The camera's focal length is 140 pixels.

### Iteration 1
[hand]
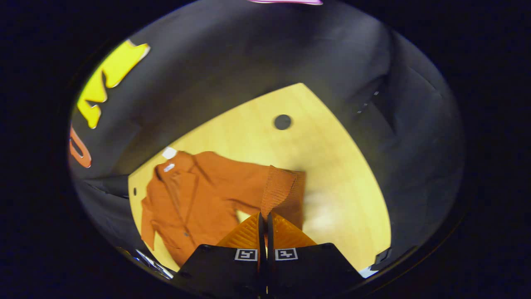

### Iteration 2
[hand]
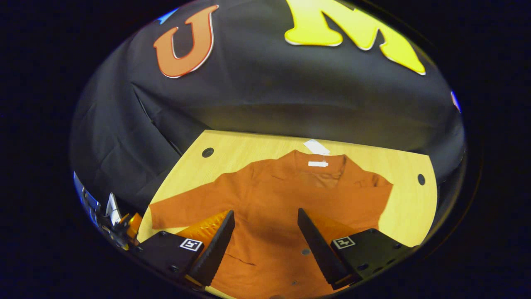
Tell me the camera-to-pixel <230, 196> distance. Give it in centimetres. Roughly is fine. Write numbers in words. thirty-four centimetres
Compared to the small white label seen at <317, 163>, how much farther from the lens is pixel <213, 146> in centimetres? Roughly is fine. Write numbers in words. seventeen centimetres
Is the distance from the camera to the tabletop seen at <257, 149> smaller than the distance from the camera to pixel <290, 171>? no
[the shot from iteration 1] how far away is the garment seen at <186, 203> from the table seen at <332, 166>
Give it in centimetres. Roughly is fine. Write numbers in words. forty-one centimetres
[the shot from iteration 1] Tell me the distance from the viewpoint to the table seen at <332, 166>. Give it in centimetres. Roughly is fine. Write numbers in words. twenty-eight centimetres
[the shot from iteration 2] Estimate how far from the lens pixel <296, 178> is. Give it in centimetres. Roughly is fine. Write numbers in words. thirty-five centimetres
